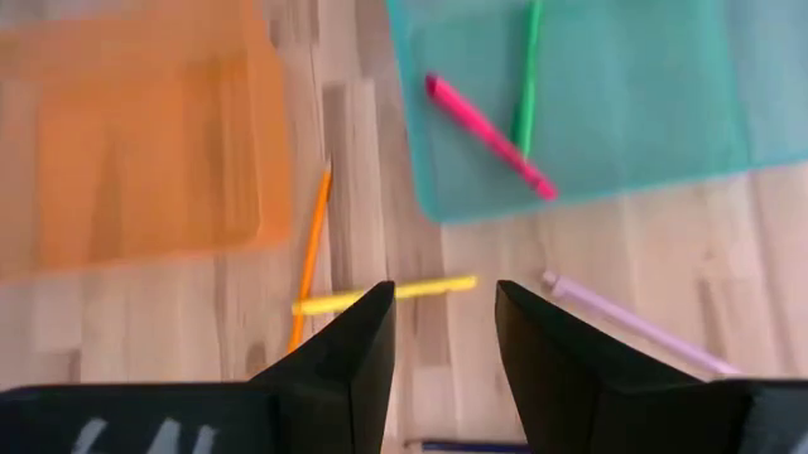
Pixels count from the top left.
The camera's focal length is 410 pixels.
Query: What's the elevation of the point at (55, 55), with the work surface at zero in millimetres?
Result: 38
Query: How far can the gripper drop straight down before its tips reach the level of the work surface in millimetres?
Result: 204
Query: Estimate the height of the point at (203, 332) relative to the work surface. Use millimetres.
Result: 0
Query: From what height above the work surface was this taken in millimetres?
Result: 315
